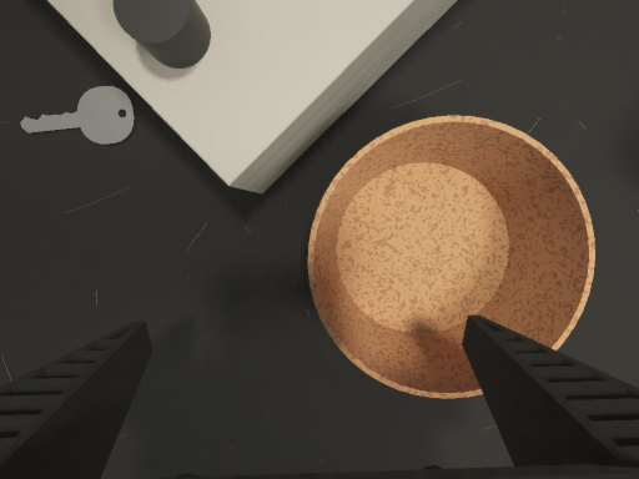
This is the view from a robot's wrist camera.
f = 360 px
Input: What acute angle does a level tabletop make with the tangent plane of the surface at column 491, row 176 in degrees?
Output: 75 degrees
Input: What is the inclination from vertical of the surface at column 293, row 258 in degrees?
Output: 90 degrees
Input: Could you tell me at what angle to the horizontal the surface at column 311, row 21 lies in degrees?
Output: 0 degrees
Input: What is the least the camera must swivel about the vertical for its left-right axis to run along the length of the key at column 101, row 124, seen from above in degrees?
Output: 6 degrees
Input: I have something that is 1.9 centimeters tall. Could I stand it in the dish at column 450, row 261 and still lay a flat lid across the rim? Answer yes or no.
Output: yes
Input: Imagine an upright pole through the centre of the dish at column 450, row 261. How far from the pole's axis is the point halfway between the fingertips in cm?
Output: 5.5 centimeters
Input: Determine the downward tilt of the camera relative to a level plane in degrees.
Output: 85 degrees
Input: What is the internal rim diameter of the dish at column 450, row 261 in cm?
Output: 10.1 centimeters
